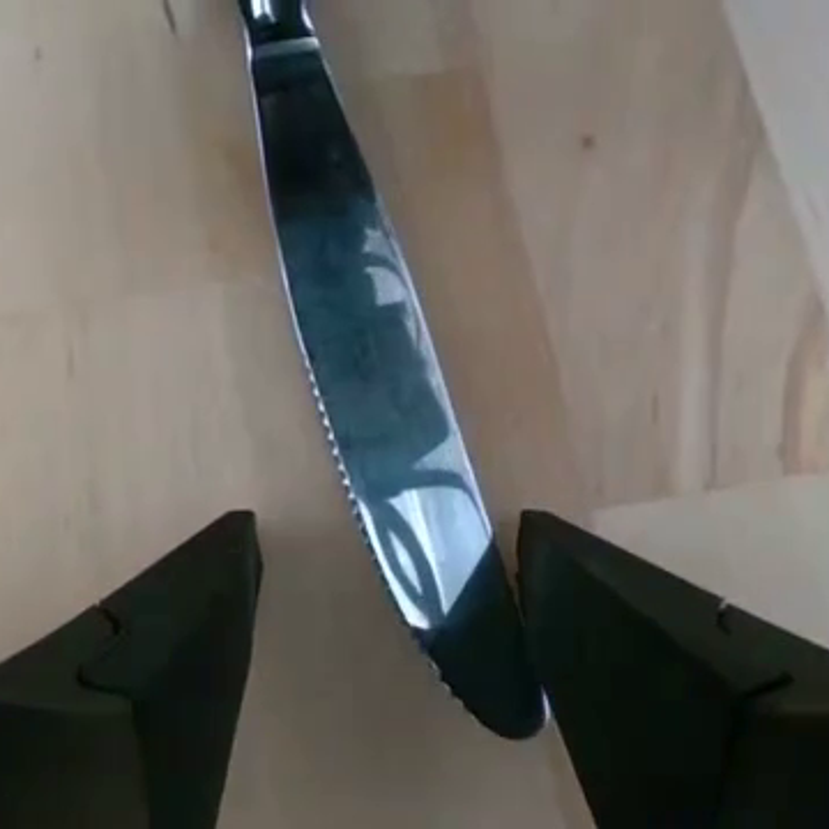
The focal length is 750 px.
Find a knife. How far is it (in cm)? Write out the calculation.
Position in the image: (385, 404)
Edge pixels: (313, 391), (433, 352)
Size in pixels = √((433 - 313)² + (391 - 352)²) = 126 px
Actual size ≈ 1.9 cm
Depth = focal length · actual size / size in pixels = 750 · 1.9 / 126 = 11.3 cm
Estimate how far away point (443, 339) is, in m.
0.118
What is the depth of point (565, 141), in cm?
12.5
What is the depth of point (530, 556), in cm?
9.9
